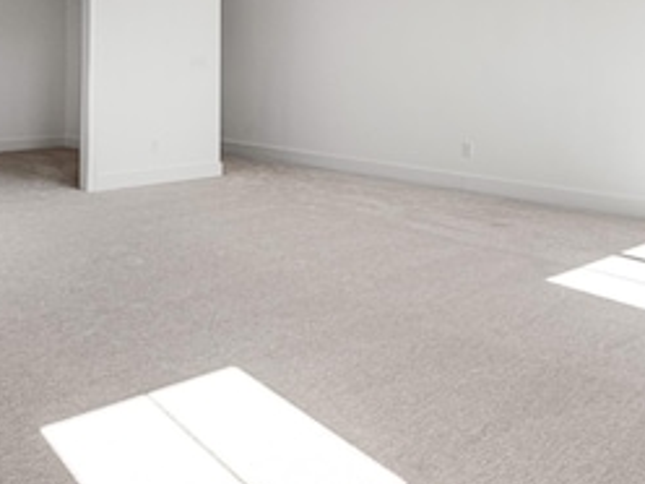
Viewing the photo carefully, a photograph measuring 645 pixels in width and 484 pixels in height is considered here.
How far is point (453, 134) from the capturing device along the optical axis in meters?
7.60

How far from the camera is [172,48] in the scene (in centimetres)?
730

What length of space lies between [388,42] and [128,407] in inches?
233

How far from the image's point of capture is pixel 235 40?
9.46 metres

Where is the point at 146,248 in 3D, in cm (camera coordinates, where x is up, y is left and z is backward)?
(-3, 114, -494)

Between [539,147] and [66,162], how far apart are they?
195 inches

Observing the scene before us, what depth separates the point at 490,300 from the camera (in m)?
4.21

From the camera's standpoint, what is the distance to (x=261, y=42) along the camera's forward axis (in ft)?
30.0

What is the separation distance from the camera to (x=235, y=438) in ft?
8.56

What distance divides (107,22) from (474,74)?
3443mm

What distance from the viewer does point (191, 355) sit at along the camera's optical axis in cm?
326

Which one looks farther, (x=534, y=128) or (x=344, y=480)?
(x=534, y=128)

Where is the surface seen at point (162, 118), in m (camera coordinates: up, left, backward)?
(1.21, 1.58, -7.36)

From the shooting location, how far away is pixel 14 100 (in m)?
9.15

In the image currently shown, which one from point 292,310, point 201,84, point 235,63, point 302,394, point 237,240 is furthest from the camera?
point 235,63

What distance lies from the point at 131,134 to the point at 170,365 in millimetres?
4419

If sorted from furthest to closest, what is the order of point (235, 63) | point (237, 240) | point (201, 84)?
point (235, 63) > point (201, 84) > point (237, 240)

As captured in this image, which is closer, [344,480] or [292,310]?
[344,480]

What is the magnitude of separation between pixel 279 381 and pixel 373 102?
18.1 ft

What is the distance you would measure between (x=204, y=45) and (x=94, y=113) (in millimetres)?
1458

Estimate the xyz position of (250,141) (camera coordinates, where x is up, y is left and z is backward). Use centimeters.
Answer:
(125, 91, -950)

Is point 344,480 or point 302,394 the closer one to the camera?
point 344,480

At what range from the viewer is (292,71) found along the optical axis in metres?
8.87
